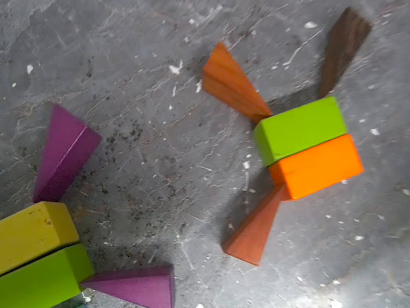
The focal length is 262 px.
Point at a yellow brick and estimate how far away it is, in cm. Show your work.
Position in the image: (14, 242)
Endpoints: (5, 218), (24, 264)
Span in the image = √((24 − 5)² + (264 − 218)²) = 50 px
Real span ≈ 3.0 cm
Distance = focal length × real span ÷ span in the image = 262 × 3.0 ÷ 50 = 15.7 cm
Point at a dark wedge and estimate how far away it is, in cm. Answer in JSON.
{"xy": [344, 45], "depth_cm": 20.2}
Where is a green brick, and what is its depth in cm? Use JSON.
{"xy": [301, 128], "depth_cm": 19.1}
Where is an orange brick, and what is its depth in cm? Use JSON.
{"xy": [318, 165], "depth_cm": 19.0}
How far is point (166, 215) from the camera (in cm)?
20.5
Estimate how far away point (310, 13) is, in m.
0.230
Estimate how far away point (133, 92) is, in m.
0.209
